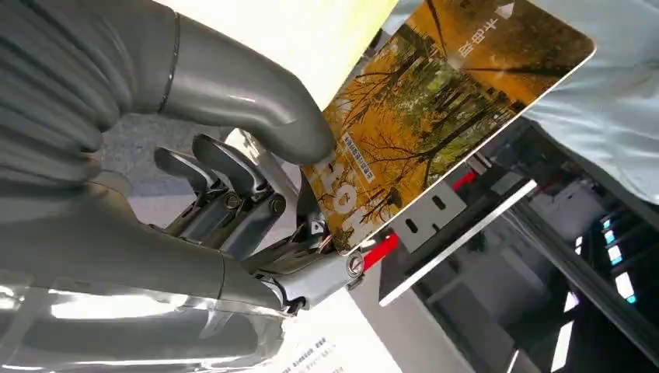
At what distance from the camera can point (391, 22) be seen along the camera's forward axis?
535mm

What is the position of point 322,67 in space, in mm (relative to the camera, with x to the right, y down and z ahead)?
(-11, -190, 522)

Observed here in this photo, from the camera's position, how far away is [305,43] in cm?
46.5

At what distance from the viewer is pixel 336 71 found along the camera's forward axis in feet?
1.803

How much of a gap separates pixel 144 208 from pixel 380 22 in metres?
1.402

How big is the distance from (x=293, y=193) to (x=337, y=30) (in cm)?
101.8

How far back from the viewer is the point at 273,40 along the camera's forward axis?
0.427 metres

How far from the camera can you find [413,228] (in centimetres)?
93.6

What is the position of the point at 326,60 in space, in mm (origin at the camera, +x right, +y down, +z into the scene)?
(-6, -198, 515)

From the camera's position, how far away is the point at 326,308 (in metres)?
2.812

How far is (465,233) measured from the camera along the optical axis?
0.854 m

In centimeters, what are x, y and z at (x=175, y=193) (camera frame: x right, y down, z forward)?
(-75.5, 2.4, 163.4)

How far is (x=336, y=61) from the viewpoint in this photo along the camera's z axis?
0.530 m

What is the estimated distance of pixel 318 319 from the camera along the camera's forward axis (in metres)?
2.840
